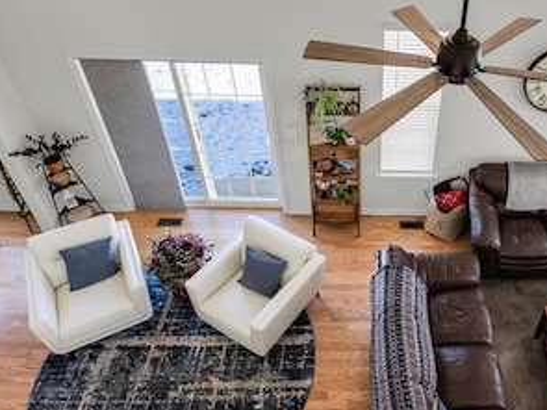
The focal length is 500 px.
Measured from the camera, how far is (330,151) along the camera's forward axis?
5.28m

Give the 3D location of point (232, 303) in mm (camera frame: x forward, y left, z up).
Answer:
(4855, 310, -885)

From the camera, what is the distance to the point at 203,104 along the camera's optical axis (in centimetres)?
578

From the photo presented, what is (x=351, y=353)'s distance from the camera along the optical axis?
15.5 feet

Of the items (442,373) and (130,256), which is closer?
(442,373)

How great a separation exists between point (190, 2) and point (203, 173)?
2.13m

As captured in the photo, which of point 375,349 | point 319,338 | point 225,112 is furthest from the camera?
point 225,112

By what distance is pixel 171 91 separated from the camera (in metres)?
5.73

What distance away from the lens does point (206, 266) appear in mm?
4933

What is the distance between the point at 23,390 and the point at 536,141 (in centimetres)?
484

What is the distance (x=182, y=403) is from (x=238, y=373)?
1.60 feet

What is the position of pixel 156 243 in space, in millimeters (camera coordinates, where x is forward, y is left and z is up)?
(5382, 1066, -364)

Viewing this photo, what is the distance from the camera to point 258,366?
4.78 metres

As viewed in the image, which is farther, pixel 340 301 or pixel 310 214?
pixel 310 214

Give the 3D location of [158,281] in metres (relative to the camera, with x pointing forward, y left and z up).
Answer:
(5.70, 1.10, -0.77)

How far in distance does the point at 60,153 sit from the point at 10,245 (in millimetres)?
1213

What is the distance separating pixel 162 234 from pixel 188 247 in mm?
1192

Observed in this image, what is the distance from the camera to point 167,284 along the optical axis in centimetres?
528

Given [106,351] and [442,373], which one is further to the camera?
[106,351]

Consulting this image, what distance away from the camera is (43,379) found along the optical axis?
16.7ft

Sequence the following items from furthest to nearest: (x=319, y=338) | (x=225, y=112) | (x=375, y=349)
(x=225, y=112), (x=319, y=338), (x=375, y=349)

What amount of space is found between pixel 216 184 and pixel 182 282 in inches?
65.6

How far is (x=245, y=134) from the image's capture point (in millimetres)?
5937
